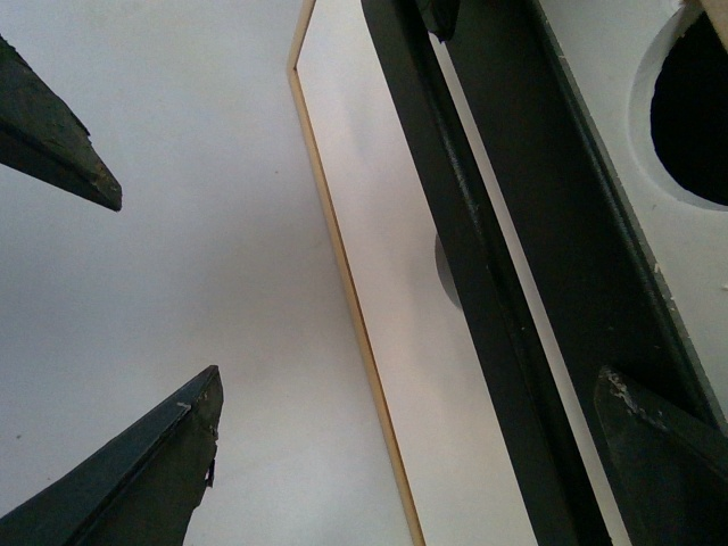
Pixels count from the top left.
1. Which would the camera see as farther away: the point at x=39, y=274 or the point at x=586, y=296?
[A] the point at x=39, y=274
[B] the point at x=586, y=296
A
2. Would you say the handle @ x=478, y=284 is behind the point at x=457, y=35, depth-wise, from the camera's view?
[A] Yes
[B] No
B
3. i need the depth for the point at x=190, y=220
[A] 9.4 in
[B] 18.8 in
A
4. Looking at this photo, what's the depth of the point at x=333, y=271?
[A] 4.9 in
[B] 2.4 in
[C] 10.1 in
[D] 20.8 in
C
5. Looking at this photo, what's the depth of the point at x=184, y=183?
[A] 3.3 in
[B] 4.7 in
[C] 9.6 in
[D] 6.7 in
C
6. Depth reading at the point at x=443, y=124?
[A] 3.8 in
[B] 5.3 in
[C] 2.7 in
A
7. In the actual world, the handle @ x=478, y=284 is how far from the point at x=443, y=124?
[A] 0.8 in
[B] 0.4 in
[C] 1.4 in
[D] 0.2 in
C
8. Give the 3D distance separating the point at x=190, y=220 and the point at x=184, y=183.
0.8 in.
